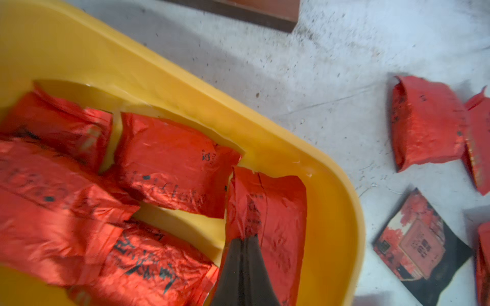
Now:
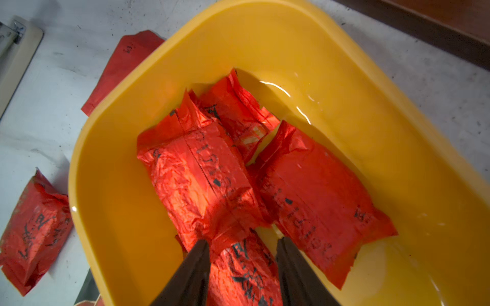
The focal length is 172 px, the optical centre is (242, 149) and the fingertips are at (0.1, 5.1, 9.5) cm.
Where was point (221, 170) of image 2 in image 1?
[49, 184]
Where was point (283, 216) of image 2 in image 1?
[148, 192]
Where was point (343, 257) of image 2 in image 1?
[211, 192]
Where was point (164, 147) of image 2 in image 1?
out of view
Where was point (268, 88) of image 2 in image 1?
[96, 88]
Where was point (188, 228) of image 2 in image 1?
[38, 262]
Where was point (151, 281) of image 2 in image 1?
out of view
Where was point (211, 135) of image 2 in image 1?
[19, 157]
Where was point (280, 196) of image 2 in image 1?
[137, 177]
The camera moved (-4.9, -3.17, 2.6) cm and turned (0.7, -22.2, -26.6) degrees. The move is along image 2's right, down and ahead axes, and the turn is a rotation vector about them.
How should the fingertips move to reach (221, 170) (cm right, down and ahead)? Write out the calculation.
Match in image 1: (49, 184)
Lens distortion: small
With the camera's turn undone = (49, 184) rotated by (-0.7, 22.2, 26.6) degrees = (159, 123)
Disparity in x = 159 − 221 = -62 px
Pixels from centre = 159 − 242 = -83 px
Depth = (focal length × move right − pixels from centre × move ahead) / disparity = (172 × (-4.9) − (-83) × 2.6) / (-62) = (-842.8 − (-215.8)) / (-62) = -627 / (-62) = 10.1 cm
Right of the camera = (x − centre x) × depth / focal length = (221 − 242) × 10.1 / 172 = -1.2 cm
Down from the camera = (y − centre y) × depth / focal length = (170 − 149) × 10.1 / 172 = 1.2 cm
From the fingertips = (right, down, depth) − fingertips = (-1.2, 1.2, 10.1) − (0.1, 5.1, 9.5) = (-1.3, -3.9, 0.6) cm
Would closing now pinch that exact spot? no
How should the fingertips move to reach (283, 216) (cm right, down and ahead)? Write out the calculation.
Match in image 1: (148, 192)
Lens distortion: small
With the camera's turn undone = (148, 192) rotated by (-0.7, 22.2, 26.6) degrees = (212, 162)
Disparity in x = 212 − 283 = -71 px
Pixels from centre = 212 − 242 = -30 px
Depth = (focal length × move right − pixels from centre × move ahead) / disparity = (172 × (-4.9) − (-30) × 2.6) / (-71) = (-842.8 − (-78)) / (-71) = -764.8 / (-71) = 10.8 cm
Right of the camera ≈ 2.6 cm
Down from the camera ≈ 3.9 cm
From the fingertips = (right, down, depth) − fingertips = (2.6, 3.9, 10.8) − (0.1, 5.1, 9.5) = (2.5, -1.2, 1.3) cm
Would closing now pinch that exact spot? no
